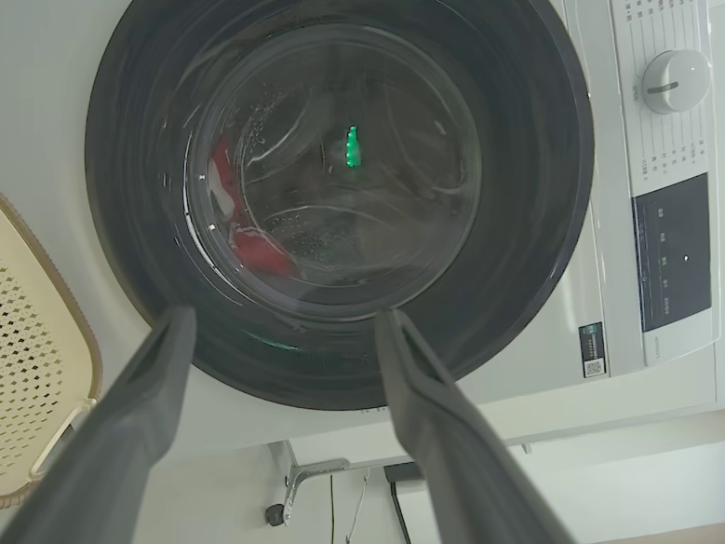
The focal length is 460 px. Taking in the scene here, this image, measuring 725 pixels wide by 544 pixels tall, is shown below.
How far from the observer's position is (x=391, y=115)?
1.563ft

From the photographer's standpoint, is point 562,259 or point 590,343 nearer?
point 562,259

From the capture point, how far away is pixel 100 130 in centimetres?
39.1

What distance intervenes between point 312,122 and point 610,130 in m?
0.286

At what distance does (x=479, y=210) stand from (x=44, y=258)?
17.71 inches

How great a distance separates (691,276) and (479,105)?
0.933 feet

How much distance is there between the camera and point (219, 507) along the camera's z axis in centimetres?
98.3

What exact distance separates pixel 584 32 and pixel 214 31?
33.1 centimetres

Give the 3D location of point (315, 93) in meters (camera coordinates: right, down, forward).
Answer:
(-0.049, -0.185, 0.472)

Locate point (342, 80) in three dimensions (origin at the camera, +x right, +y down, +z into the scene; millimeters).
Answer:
(-21, -194, 464)

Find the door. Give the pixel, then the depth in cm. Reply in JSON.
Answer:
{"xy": [534, 152], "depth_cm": 43.6}

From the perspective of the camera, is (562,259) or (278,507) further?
(278,507)

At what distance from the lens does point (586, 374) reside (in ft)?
1.746

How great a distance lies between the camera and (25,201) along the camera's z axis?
1.420 ft

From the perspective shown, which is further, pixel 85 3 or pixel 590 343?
pixel 590 343

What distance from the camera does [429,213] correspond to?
48.8cm

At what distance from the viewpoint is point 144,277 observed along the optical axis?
43.7 centimetres

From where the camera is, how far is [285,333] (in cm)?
49.9
